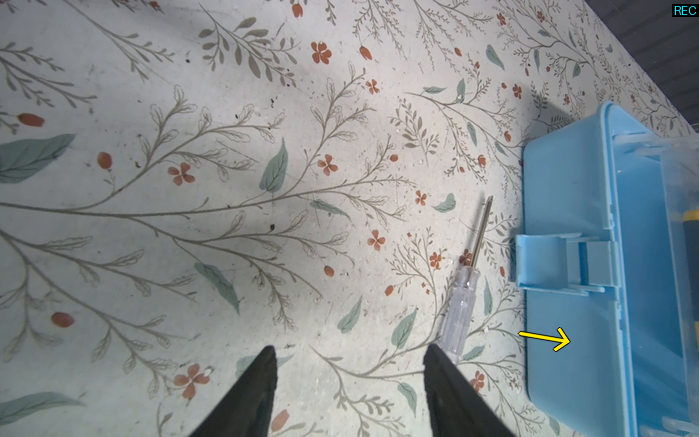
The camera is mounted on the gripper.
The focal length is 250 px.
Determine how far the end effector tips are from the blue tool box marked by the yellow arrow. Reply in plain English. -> The blue tool box marked by the yellow arrow lies roughly 217 millimetres from the fingertips.
